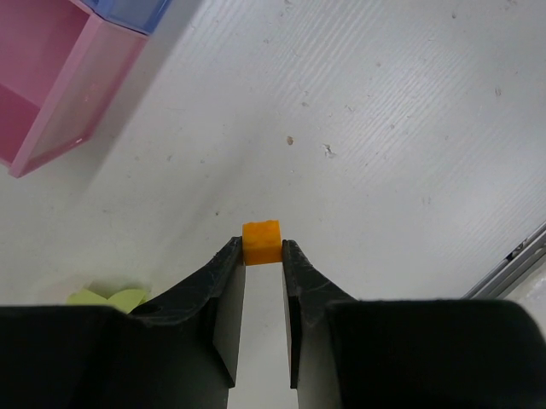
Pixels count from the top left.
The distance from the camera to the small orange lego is 13.5 cm.
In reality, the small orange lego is 1.6 cm wide.
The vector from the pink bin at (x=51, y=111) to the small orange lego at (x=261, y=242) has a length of 9.7 cm.
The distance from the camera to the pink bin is 12.9 cm.
